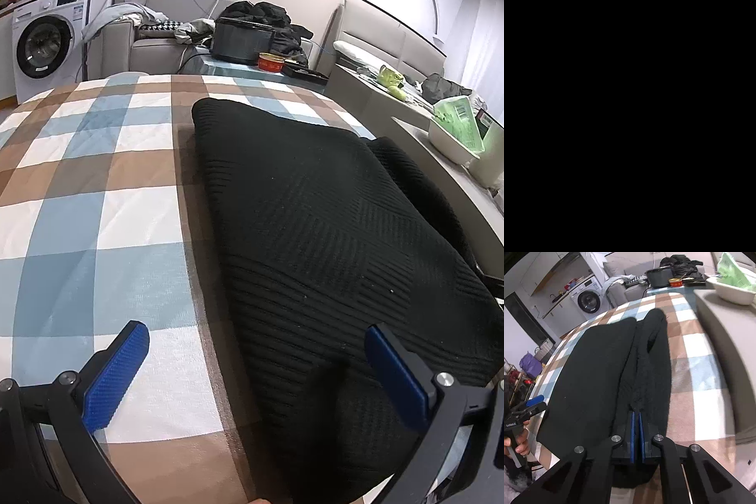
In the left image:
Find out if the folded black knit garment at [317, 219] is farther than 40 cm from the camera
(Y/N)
N.
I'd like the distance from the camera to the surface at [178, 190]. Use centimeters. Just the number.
23.3
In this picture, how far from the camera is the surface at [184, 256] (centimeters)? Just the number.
19.1
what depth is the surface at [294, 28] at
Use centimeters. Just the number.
143.1
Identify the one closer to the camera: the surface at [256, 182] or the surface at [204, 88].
surface at [256, 182]
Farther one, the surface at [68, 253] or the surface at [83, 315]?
surface at [68, 253]
